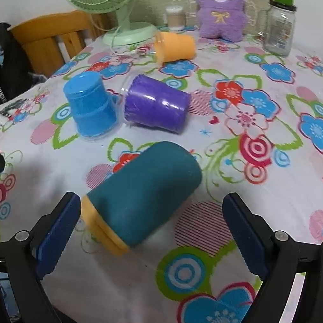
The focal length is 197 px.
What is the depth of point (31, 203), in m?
0.221
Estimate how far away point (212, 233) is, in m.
0.174
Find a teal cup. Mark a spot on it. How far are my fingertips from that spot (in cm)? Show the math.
Where the fingertips would meet: pixel (152, 196), depth ~ 12.9 cm
Teal cup: pixel (144, 191), depth ~ 15.5 cm
Ahead = object depth - fingertip depth = 15.5 - 12.9 = 2.6 cm
Right of the fingertips ~ -0.6 cm
Down from the fingertips ~ 0.3 cm
Total distance = sqrt(ahead**2 + right**2 + down**2) = sqrt(2.6**2 + (-0.6)**2 + 0.3**2) = 2.7 cm
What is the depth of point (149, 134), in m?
0.272
